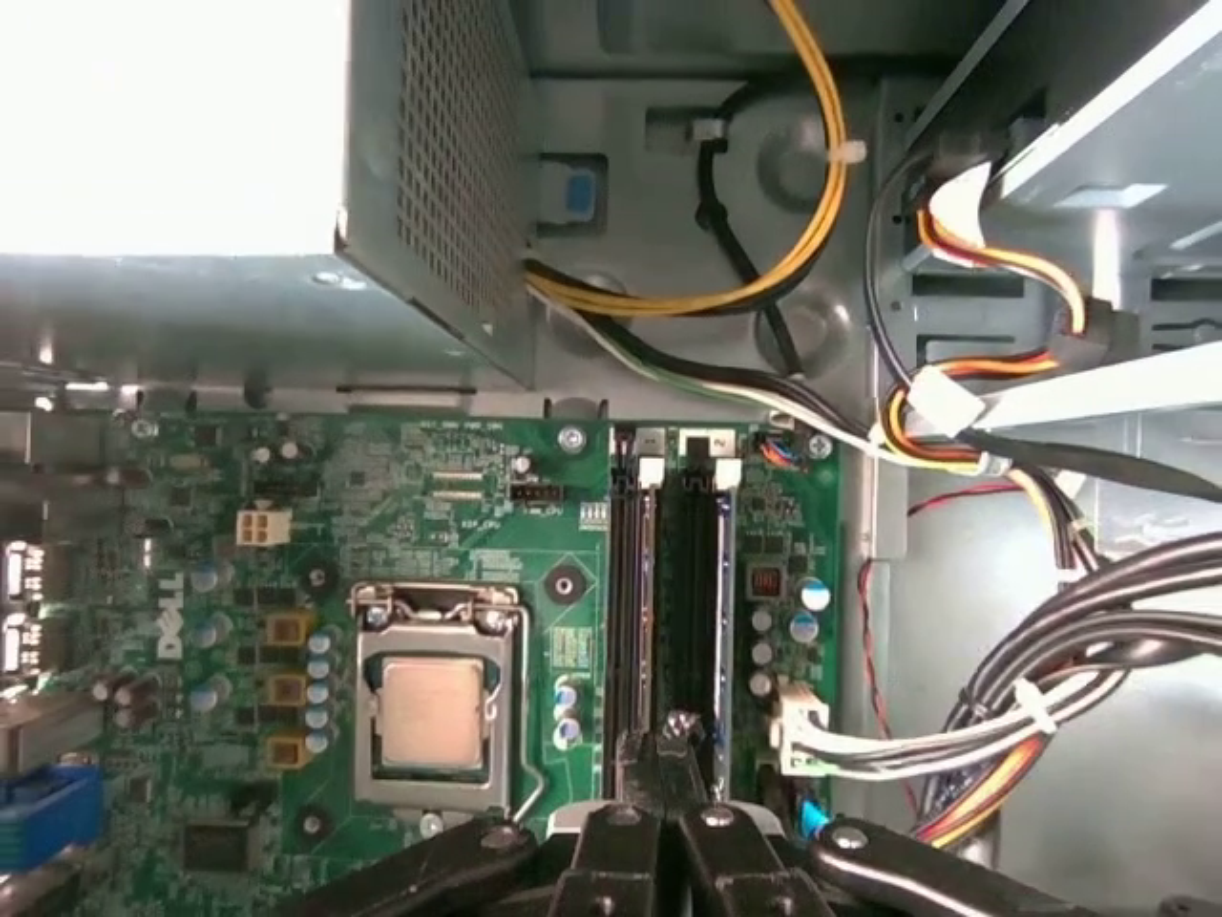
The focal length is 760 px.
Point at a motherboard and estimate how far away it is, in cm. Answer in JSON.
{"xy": [476, 514], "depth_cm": 22.6}
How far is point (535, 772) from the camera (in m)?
0.22
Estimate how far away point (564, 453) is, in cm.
22.6
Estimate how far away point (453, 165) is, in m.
0.13
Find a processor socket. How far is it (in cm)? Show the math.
Location: (430, 713)
Edges: (428, 770), (431, 657)
Apparent size = √((431 - 428)² + (770 - 657)²) = 113 px
Physical size ≈ 3.3 cm
Distance = focal length × physical size / apparent size = 760 × 3.3 / 113 = 22.2 cm
